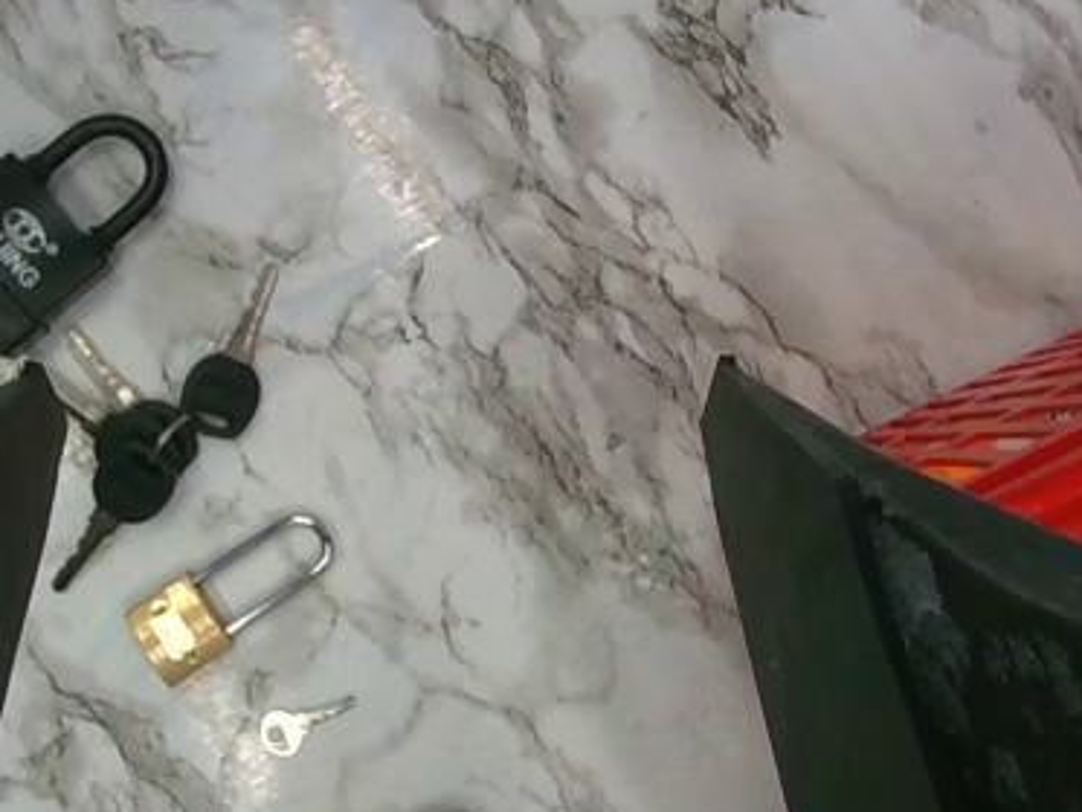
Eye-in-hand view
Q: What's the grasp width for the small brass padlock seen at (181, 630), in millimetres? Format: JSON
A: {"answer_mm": 25}
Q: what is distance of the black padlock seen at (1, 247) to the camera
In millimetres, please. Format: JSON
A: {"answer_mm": 380}
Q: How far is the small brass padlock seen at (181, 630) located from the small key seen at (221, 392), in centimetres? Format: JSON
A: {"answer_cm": 8.1}
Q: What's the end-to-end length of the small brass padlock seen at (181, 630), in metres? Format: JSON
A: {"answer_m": 0.074}
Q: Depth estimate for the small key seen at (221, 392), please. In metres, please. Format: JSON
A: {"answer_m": 0.397}
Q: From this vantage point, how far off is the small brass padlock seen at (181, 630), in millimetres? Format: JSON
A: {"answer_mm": 386}
